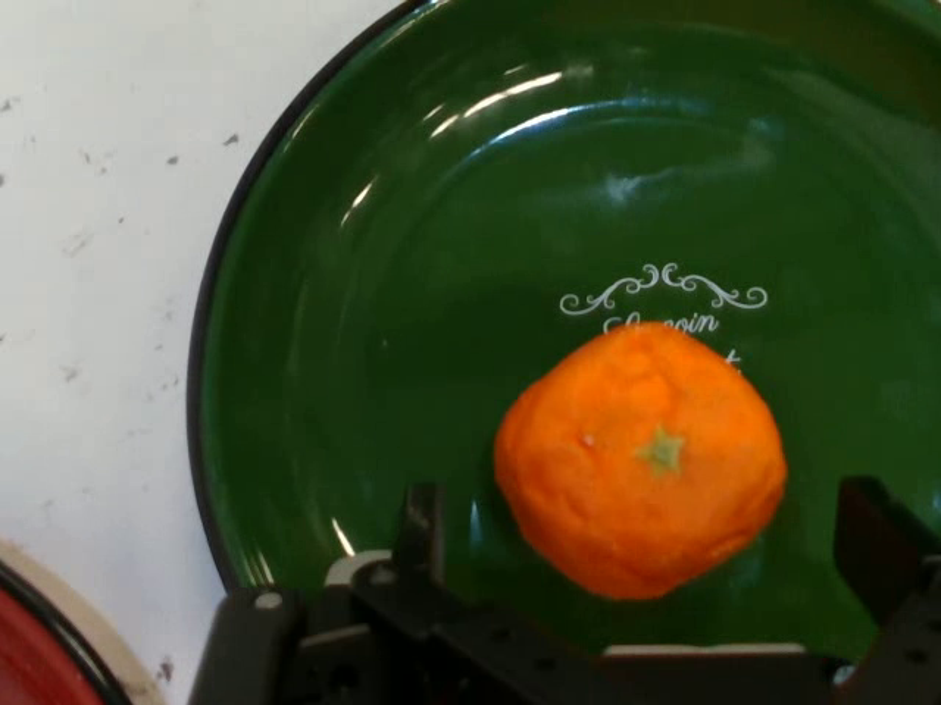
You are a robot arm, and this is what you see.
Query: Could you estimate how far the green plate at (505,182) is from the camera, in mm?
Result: 250
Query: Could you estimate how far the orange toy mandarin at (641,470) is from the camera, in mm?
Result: 185
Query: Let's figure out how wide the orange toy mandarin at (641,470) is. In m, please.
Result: 0.060
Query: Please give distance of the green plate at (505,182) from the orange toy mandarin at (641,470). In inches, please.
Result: 4.0
